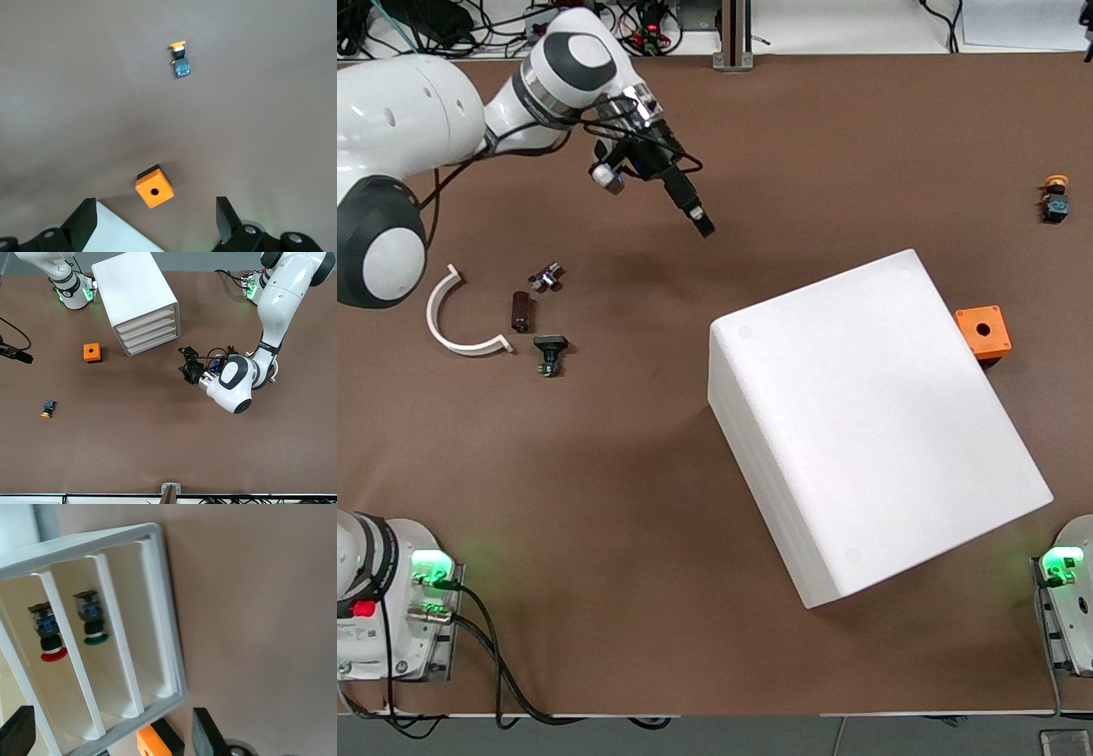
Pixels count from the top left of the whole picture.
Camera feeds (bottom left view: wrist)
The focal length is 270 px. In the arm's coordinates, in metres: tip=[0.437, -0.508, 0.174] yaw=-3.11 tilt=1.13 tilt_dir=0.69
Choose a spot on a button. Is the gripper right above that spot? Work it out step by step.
Button: at (50, 637)
Spot straight below the gripper: (290, 622)
Gap right in the picture ≈ -0.209 m
Gap up in the picture ≈ -0.094 m
Picture right, in the arm's axes = (cos(yaw), sin(yaw)) = (cos(-3.11), sin(-3.11)) = (-1.000, -0.032)
Picture up, in the arm's axes = (-sin(yaw), cos(yaw)) = (0.032, -1.000)
Move = gap right · picture right + gap up · picture up = -0.209 · (-1.000, -0.032) + (-0.094) · (0.032, -1.000) = (0.206, 0.101) m
Target = tip + move = (0.437, -0.508) + (0.206, 0.101) = (0.643, -0.407) m
Distance to move = √(0.206² + 0.101²) = 0.229 m
Lined up (within 0.02 m)? 0.229 ≥ 0.02, so no
